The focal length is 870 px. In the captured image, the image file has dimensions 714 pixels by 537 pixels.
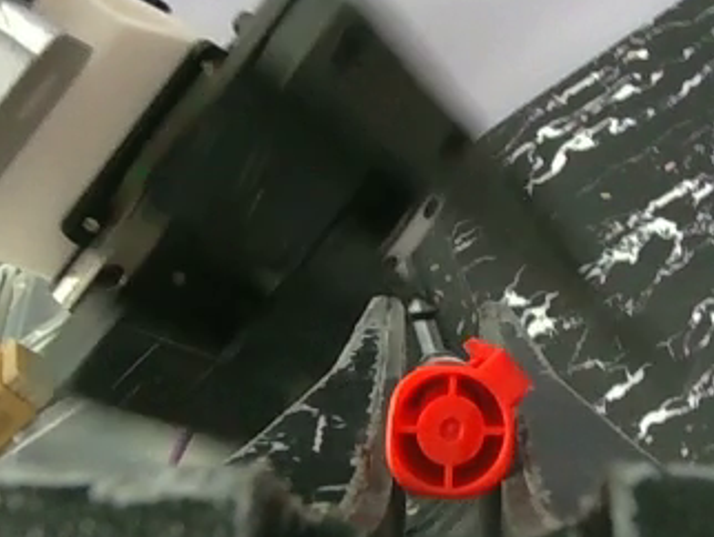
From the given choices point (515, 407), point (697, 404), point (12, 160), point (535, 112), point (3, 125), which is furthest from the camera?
point (535, 112)

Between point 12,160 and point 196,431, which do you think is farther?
point 196,431

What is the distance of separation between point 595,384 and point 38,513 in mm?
552

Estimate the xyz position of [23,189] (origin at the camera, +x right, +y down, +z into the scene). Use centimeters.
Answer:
(-6.4, -1.5, 17.5)

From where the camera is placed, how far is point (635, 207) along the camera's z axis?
2.070ft

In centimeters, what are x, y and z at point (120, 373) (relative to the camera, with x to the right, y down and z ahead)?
(-4.6, 2.0, 17.8)

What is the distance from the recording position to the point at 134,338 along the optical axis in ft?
0.575

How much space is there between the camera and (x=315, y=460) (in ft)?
0.270

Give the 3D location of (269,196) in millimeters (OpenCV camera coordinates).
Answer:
(-18, -15, 183)

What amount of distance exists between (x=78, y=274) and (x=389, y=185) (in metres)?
0.065

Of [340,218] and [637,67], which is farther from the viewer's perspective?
[637,67]

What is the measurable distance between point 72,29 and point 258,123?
0.037 m

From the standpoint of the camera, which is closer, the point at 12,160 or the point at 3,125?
the point at 3,125

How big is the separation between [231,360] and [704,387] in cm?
39.9

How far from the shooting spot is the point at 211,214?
0.180 meters

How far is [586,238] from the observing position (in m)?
0.643

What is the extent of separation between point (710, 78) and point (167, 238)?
606 mm

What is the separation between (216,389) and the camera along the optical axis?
0.189 meters

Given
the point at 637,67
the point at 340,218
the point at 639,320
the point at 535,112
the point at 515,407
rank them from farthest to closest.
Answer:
1. the point at 535,112
2. the point at 637,67
3. the point at 639,320
4. the point at 340,218
5. the point at 515,407

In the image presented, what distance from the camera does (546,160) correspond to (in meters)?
0.733

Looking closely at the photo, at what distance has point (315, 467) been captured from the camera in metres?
0.081

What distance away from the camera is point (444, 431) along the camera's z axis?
9.4 centimetres
